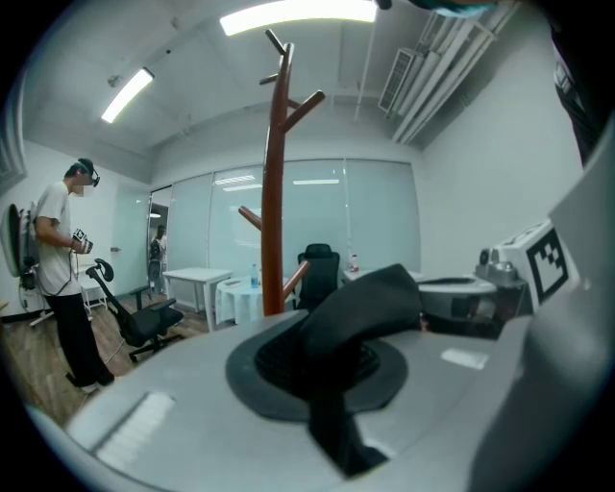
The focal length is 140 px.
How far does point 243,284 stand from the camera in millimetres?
1374

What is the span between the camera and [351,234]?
1.96m

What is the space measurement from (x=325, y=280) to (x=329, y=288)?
0.387ft

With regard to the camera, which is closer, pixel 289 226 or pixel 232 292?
pixel 232 292

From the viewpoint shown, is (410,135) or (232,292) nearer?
(232,292)

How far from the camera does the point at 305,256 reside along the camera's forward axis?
5.883 ft

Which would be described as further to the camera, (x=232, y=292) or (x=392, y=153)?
(x=392, y=153)

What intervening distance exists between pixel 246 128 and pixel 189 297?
3226mm

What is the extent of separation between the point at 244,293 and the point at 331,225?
1.38 metres

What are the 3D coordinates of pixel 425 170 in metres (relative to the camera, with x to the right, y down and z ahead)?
(1.960, -1.198, 1.904)

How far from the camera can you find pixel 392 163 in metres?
1.95

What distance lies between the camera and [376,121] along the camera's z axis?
1977 mm

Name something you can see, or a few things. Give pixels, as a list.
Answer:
- person (60, 258)
- chair (144, 323)

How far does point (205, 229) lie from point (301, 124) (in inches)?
93.99

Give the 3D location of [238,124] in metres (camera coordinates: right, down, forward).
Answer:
(-1.323, -2.223, 2.138)

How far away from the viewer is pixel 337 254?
1807mm

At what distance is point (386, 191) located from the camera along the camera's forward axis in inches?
76.48

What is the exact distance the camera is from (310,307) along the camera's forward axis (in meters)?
1.46
